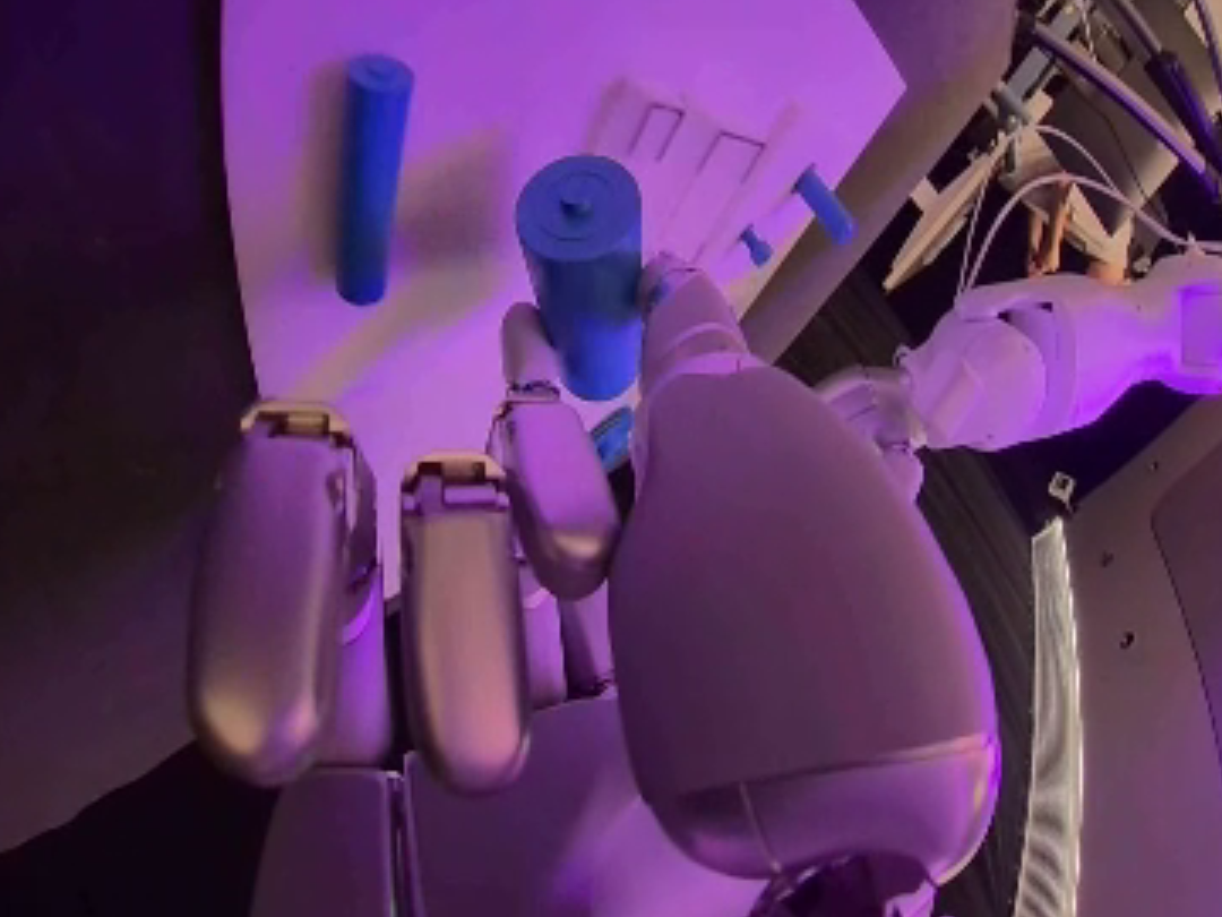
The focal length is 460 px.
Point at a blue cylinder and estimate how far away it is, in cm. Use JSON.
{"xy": [378, 90], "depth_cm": 6.9}
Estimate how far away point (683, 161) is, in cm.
15.1
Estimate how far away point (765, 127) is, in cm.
19.1
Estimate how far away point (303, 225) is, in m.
0.089
